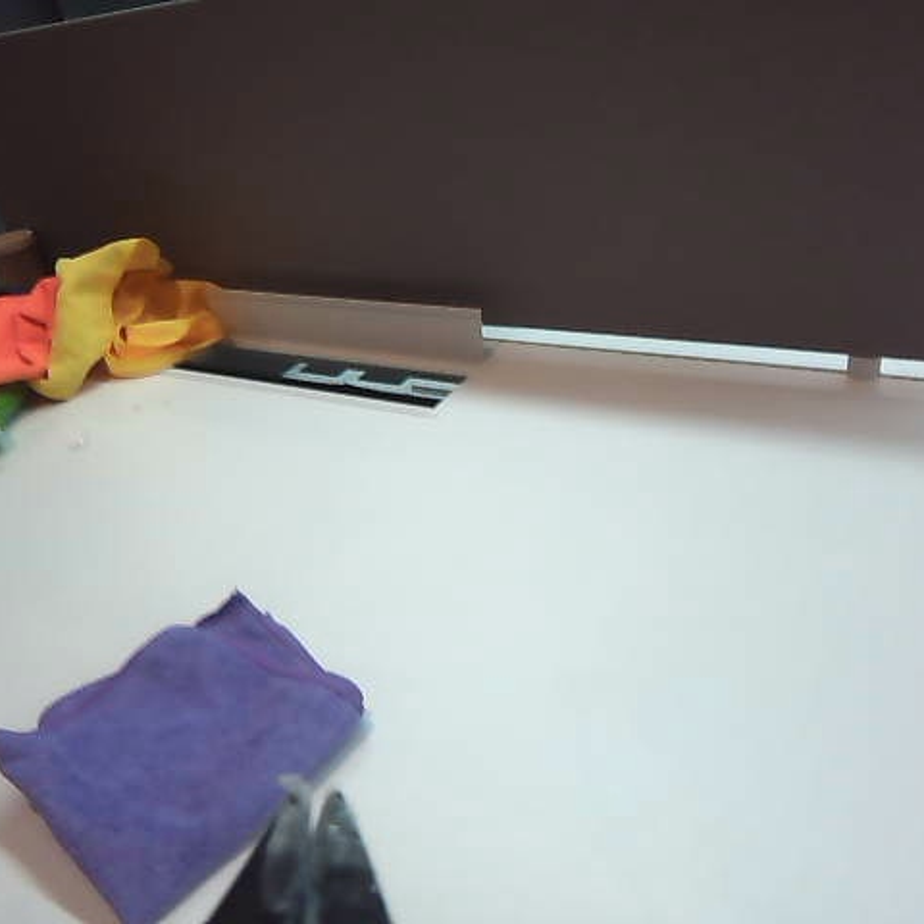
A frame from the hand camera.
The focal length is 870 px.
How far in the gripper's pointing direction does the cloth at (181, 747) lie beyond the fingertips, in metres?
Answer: I'd say 0.258 metres.
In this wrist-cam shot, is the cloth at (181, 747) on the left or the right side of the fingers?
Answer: Going by the photo, left.
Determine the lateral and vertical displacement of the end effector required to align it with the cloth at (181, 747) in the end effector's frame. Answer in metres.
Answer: It's 0.115 metres to the left and 0.299 metres down.
